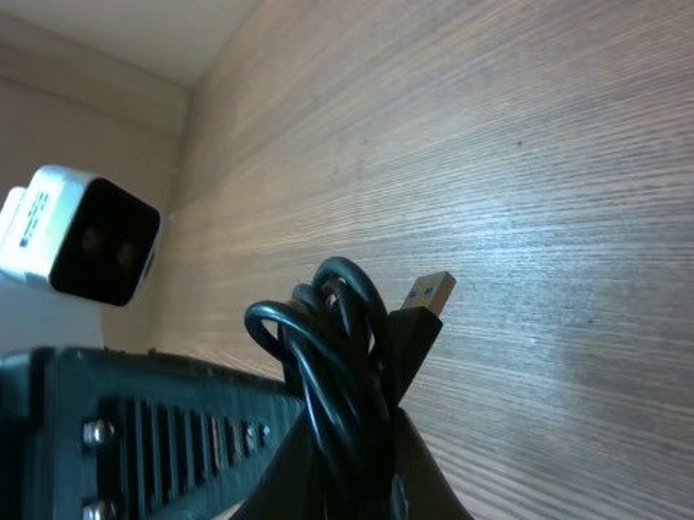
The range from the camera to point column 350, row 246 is 15 in.
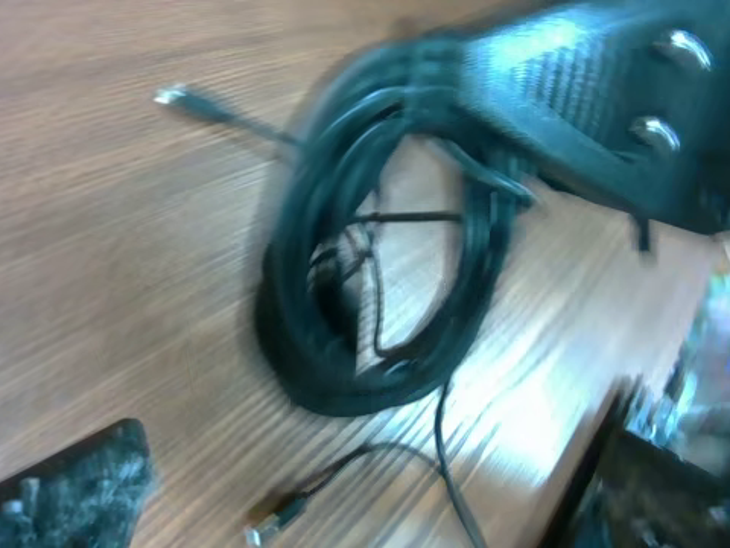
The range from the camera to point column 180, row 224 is 10 in.
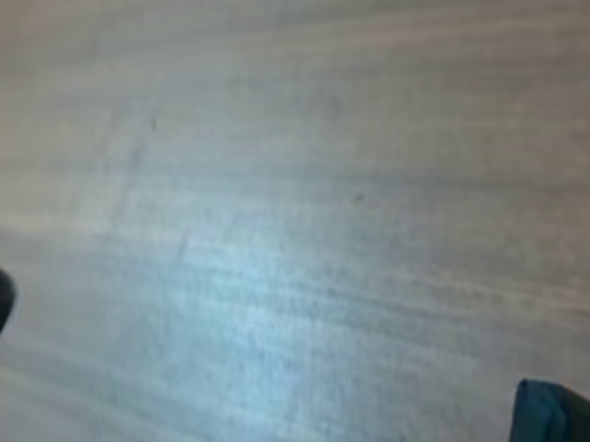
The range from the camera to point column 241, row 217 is 13 in.
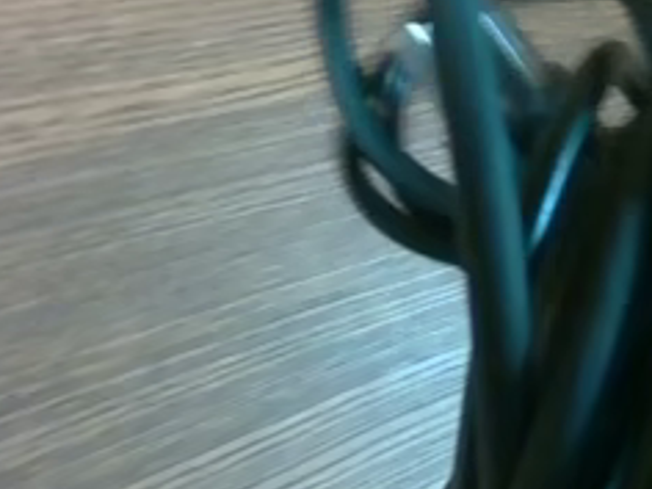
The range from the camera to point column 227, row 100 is 10 in.
